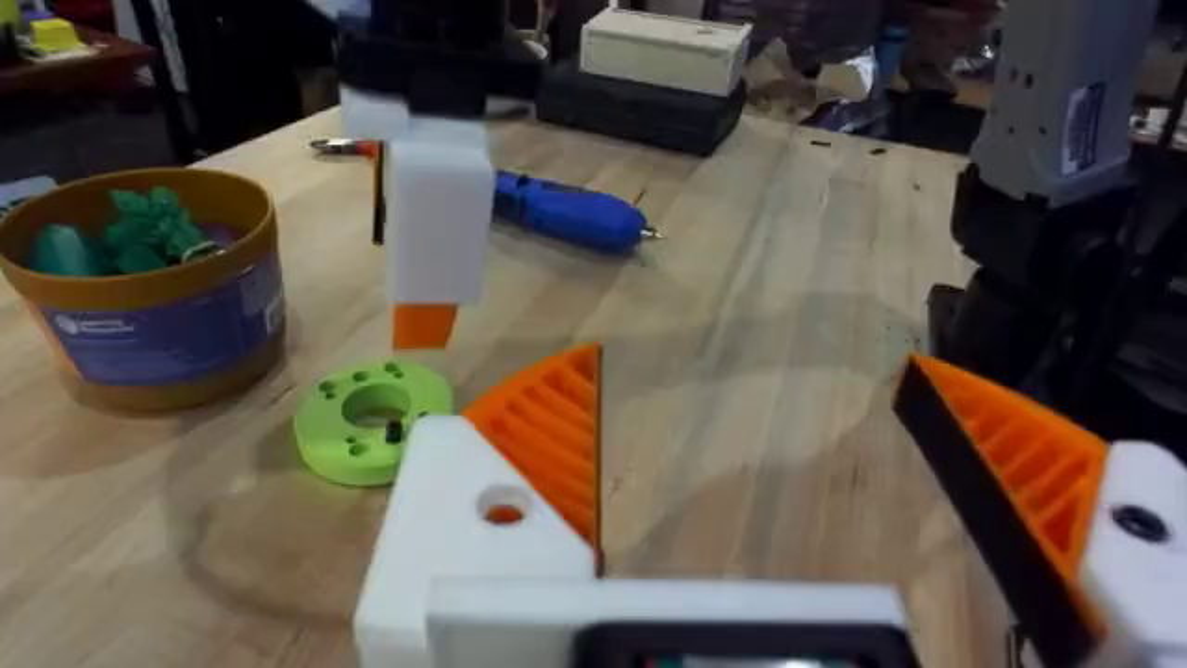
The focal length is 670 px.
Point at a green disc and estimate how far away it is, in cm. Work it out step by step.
Pixel: (364, 405)
Edge pixels: (317, 474), (414, 364)
Span in the image = sqrt((414 - 317)^2 + (474 - 364)^2) = 147 px
Real span ≈ 8.6 cm
Depth = focal length * real span / span in the image = 670 * 8.6 / 147 = 39.2 cm
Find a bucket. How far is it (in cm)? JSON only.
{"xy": [167, 334], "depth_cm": 35.7}
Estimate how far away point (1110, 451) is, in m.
0.160
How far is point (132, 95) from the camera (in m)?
3.302
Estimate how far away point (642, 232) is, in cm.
57.3
